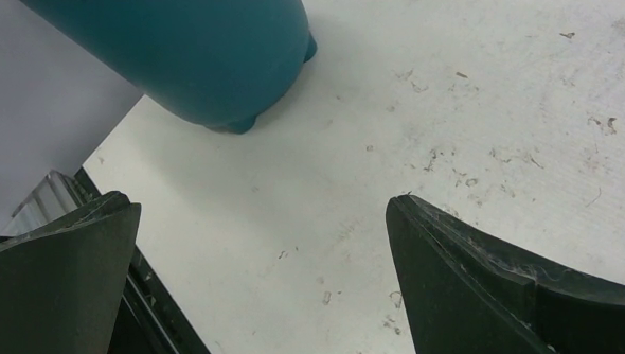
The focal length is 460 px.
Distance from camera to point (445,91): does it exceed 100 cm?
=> no
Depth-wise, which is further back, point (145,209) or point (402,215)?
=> Point (145,209) lies farther out.
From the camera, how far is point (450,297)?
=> About 10.5 cm from the camera.
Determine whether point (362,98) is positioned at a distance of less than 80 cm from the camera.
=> yes
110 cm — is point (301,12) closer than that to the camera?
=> yes
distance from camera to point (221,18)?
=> The camera is 38.3 cm from point (221,18).
